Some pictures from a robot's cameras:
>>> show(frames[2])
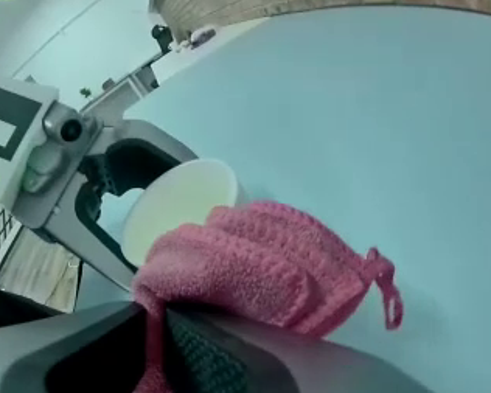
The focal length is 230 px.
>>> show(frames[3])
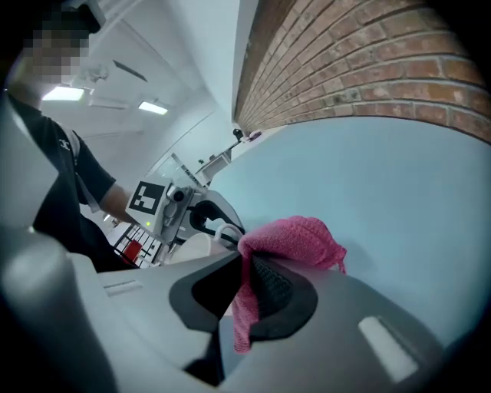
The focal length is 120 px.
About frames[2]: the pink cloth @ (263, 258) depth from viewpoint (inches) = 3.5
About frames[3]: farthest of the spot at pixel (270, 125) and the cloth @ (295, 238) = spot at pixel (270, 125)
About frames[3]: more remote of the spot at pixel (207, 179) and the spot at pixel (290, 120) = spot at pixel (207, 179)
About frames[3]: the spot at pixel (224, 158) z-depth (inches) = 168.7
